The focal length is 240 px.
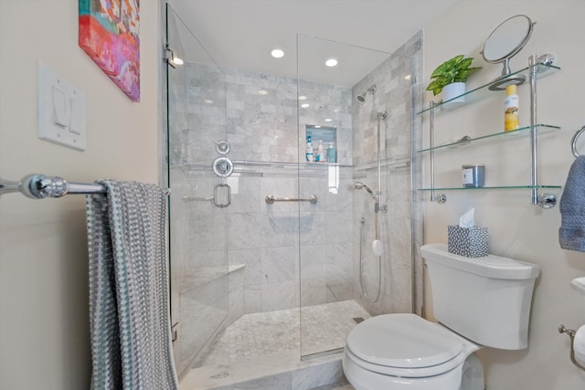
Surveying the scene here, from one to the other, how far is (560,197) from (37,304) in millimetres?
1536

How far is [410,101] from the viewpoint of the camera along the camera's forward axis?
67.4 inches

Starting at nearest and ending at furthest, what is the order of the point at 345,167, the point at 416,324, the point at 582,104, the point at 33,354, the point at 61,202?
the point at 33,354 → the point at 61,202 → the point at 582,104 → the point at 416,324 → the point at 345,167

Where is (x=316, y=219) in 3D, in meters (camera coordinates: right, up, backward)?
(0.20, -0.20, -1.97)

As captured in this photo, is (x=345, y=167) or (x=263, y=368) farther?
(x=345, y=167)

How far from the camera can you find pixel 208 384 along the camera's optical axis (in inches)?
49.0

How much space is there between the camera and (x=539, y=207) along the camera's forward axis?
1.04 meters

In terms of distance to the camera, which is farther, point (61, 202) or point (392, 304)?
point (392, 304)

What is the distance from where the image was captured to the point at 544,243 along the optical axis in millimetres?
1026

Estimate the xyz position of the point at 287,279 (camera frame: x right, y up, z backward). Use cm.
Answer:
(-5, -79, -226)

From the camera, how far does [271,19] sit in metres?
1.56

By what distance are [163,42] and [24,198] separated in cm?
117

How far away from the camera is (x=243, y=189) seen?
7.14 feet

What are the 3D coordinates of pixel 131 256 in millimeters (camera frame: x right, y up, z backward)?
(-345, -131, -519)

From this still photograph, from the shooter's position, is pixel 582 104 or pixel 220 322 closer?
pixel 582 104

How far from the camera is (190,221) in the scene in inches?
60.4

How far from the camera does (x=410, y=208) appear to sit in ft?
5.62

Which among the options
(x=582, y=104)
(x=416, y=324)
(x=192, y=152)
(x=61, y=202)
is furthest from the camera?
(x=192, y=152)

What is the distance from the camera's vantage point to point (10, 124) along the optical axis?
15.4 inches

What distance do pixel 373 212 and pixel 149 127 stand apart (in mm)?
1576

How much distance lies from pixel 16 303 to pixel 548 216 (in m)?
1.64

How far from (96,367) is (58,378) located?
3.5 inches

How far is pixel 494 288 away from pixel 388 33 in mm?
1658
